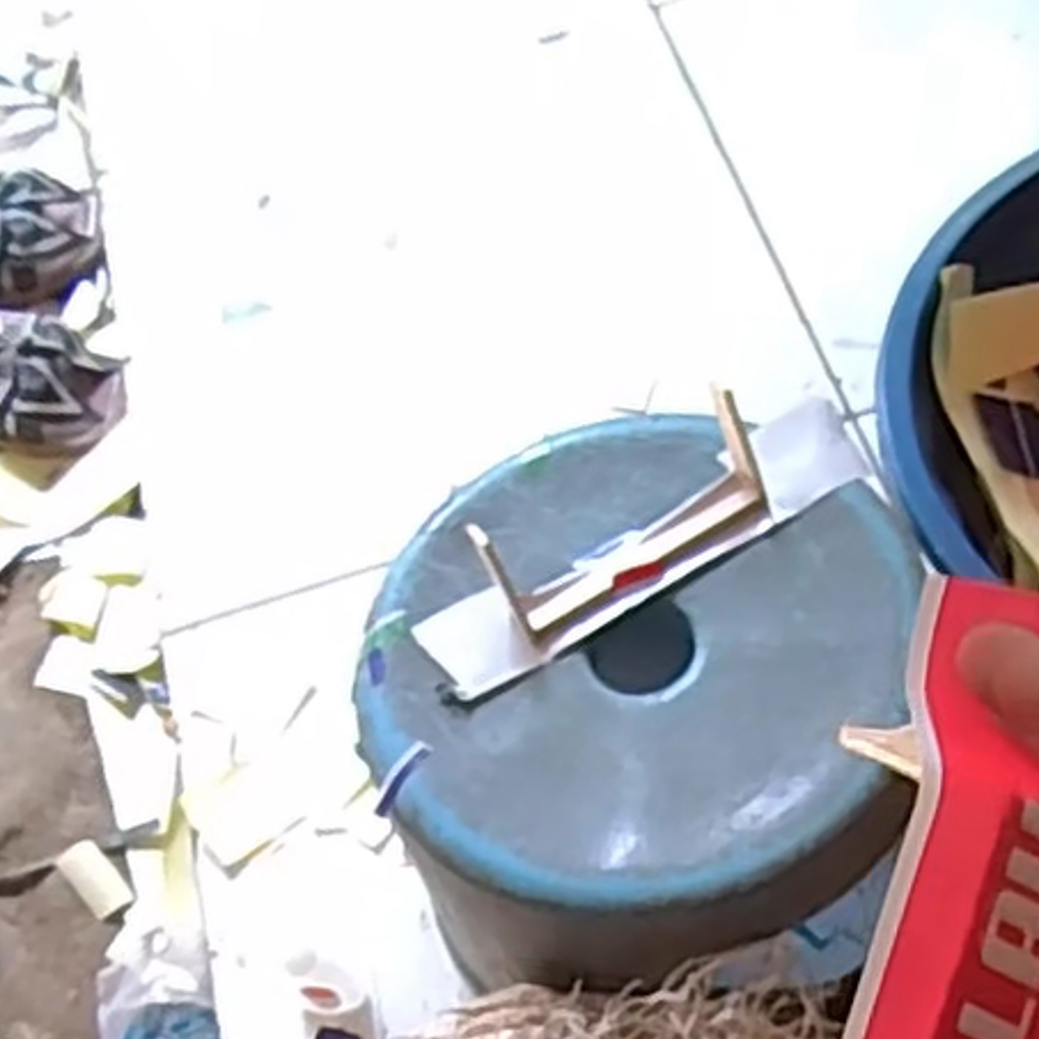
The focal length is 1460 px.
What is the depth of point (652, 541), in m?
0.558
